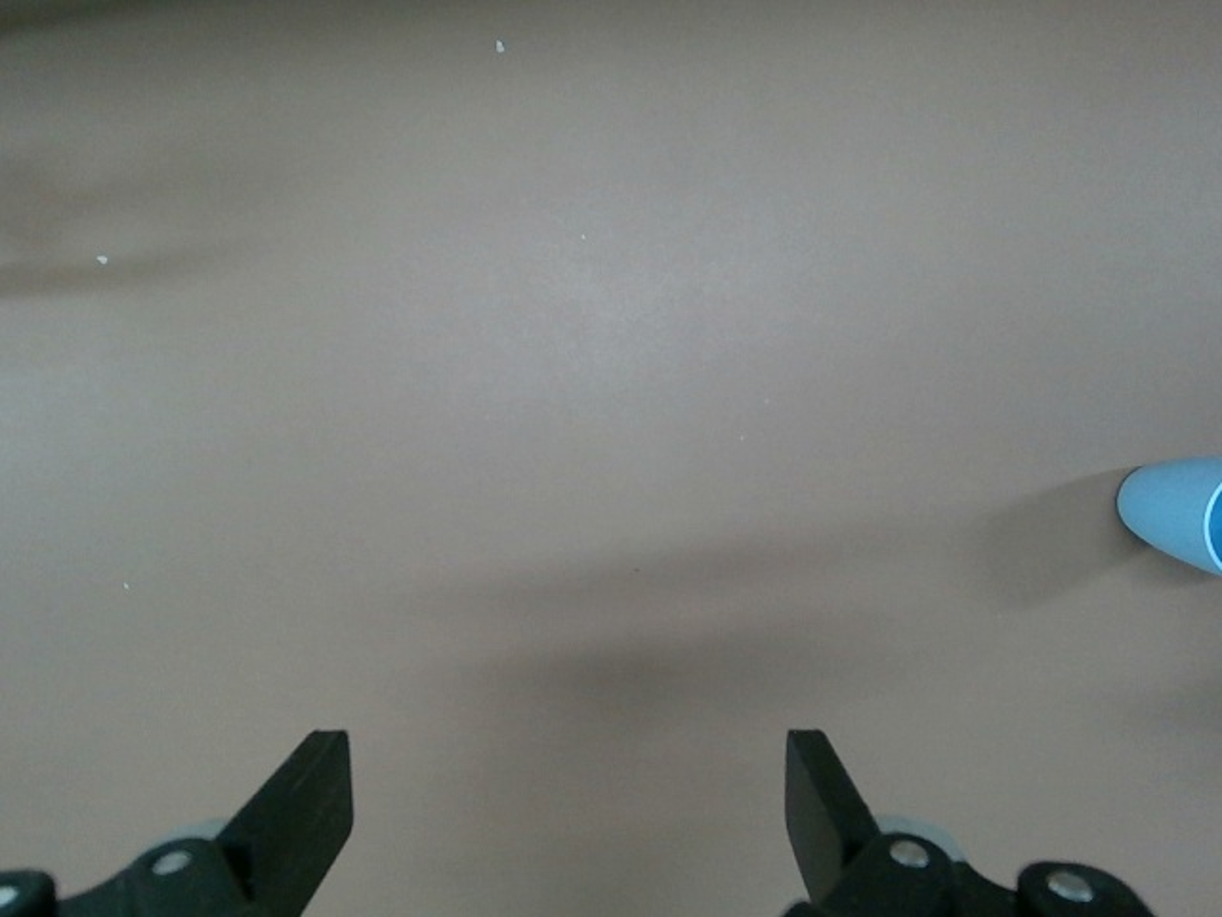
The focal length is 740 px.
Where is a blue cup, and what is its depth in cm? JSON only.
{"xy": [1169, 501], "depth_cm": 46.7}
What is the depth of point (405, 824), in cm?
58.2
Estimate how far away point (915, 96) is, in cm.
50.4
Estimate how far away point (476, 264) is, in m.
0.531
